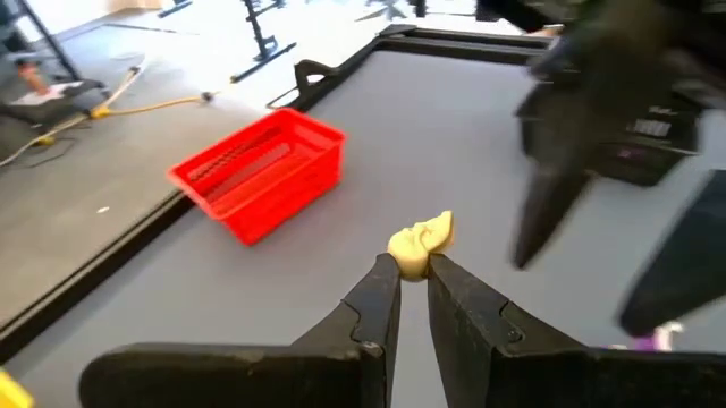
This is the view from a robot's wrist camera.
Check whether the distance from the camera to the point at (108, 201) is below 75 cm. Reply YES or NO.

NO

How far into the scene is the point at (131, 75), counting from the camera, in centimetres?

308.0 cm

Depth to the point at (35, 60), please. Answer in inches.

123.3 in

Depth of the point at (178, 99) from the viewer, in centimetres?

261.8 cm

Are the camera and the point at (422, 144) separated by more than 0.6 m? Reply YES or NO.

NO

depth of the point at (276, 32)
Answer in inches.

126.7 in

